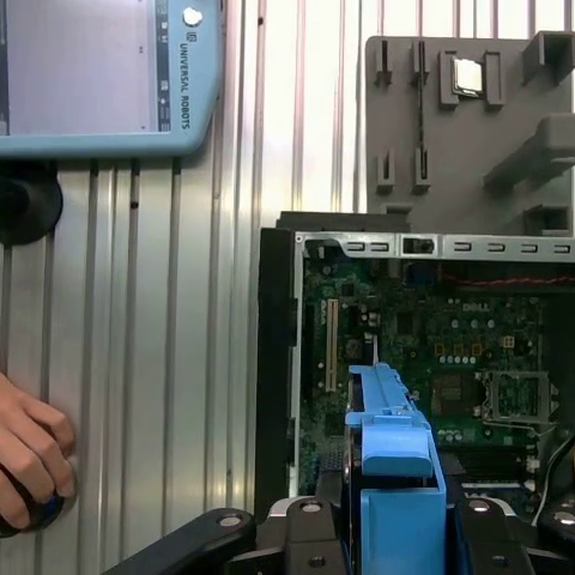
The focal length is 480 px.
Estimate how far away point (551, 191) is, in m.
0.483
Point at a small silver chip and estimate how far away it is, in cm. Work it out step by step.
Pixel: (468, 72)
Opposite edges: (467, 60), (467, 95)
Apparent size = 95 - 60 = 35 px
Physical size ≈ 3.5 cm
Distance from the camera = focal length · physical size / apparent size = 480 · 3.5 / 35 = 48.0 cm
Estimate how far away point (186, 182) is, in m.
0.471
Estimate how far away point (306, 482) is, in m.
0.440
